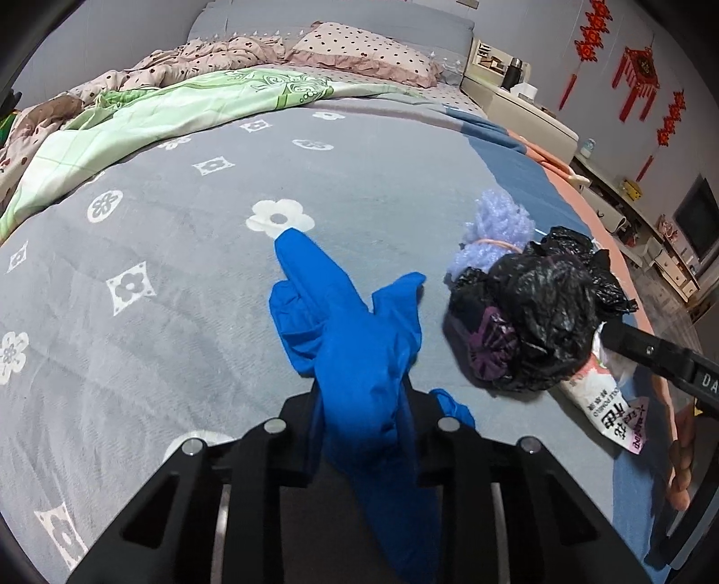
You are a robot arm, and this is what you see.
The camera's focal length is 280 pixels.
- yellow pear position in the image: No yellow pear visible
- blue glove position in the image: 354,341
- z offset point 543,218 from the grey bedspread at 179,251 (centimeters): 9.8
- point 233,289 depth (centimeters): 14.2
